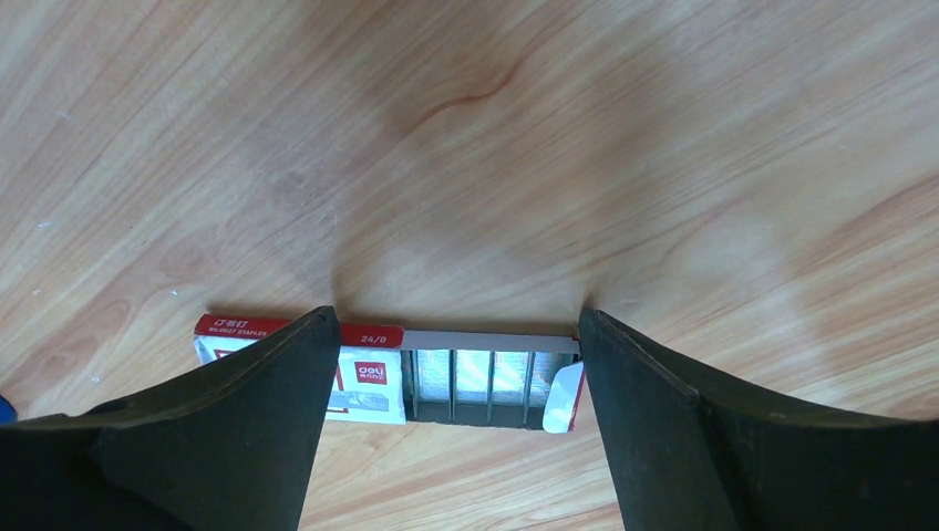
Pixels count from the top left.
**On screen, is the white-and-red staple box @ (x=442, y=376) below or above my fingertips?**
Below

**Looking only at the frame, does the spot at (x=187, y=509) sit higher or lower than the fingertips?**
Lower

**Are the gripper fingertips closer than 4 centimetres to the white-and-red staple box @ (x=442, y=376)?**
Yes

